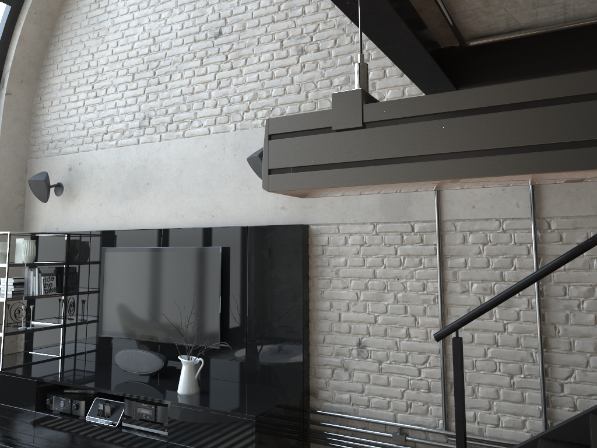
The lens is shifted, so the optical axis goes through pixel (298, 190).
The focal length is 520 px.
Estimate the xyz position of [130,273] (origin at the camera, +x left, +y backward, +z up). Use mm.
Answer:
(1440, -4416, -714)

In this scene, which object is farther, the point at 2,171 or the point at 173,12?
the point at 2,171

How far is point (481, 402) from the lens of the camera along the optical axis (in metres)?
3.14

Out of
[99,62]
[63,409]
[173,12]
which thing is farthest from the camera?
[99,62]

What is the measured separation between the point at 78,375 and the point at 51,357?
0.85 m

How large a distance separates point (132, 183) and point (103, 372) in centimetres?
164

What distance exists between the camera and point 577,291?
9.69ft

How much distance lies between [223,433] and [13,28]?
456 cm

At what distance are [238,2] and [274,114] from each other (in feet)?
3.54

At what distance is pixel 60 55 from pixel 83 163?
126 cm

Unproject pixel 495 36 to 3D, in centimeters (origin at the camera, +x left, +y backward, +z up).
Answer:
(-85, -224, 67)

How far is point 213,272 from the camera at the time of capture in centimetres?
400

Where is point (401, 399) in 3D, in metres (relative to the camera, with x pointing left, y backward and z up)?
(-0.67, -3.37, -1.37)

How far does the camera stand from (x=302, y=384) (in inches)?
142

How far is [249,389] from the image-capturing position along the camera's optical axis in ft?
12.0

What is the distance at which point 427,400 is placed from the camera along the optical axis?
3.29 m

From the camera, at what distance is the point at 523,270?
310 cm

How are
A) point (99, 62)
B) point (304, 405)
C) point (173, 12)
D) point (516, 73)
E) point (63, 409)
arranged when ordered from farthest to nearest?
point (99, 62) → point (173, 12) → point (63, 409) → point (304, 405) → point (516, 73)

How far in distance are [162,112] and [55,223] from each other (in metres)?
1.69

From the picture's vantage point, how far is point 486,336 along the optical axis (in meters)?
3.16

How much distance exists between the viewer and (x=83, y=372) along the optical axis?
4209mm

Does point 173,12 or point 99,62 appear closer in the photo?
point 173,12

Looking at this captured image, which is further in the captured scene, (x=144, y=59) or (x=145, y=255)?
(x=144, y=59)
